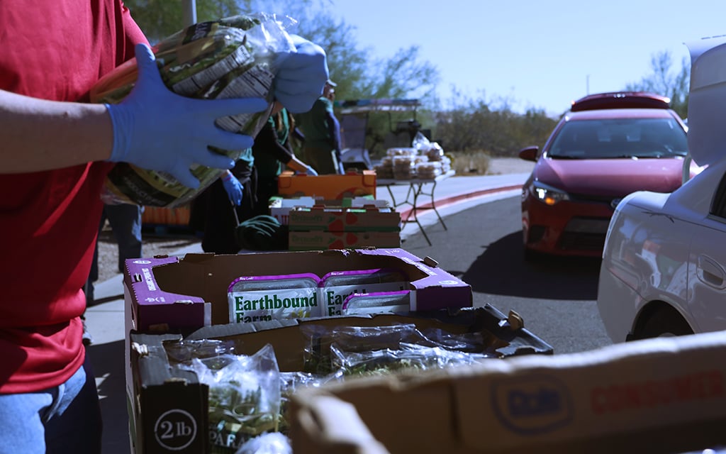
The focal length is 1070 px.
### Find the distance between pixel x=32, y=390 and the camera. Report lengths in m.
1.491 m

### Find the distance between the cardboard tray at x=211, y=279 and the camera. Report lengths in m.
1.941 m

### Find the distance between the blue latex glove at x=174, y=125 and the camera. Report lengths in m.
1.422 m

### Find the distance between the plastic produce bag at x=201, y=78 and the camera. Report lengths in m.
1.438 m

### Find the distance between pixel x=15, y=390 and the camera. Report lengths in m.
1.467 m

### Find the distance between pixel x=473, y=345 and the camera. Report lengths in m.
1.663 m

